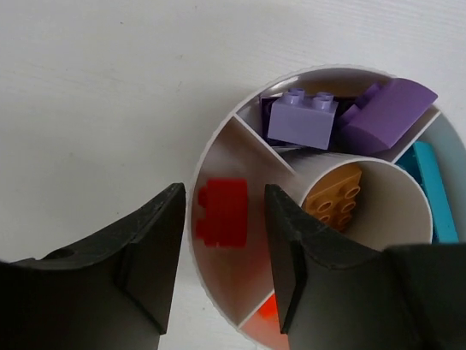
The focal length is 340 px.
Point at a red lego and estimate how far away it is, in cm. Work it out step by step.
Location: (225, 196)
Edge pixels: (221, 178), (221, 246)
Apparent span = 246 - 178 = 68 px
Physical span ≈ 3.2 cm
Depth = focal length · physical span / apparent span = 340 · 3.2 / 68 = 16.0 cm
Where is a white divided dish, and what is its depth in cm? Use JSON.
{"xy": [393, 214], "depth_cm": 15.7}
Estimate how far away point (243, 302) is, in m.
0.16
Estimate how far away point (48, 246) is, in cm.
24.2
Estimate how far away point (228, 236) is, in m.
0.16
